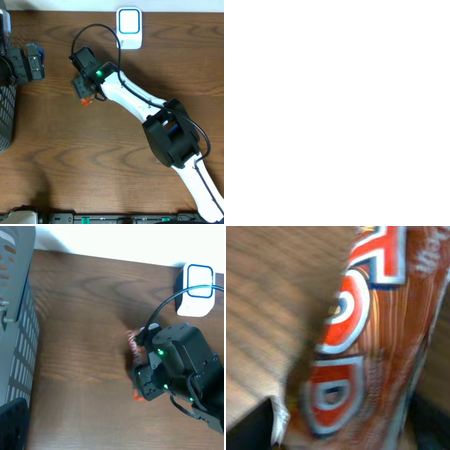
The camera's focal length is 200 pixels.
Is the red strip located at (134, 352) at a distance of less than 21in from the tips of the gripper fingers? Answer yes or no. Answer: yes
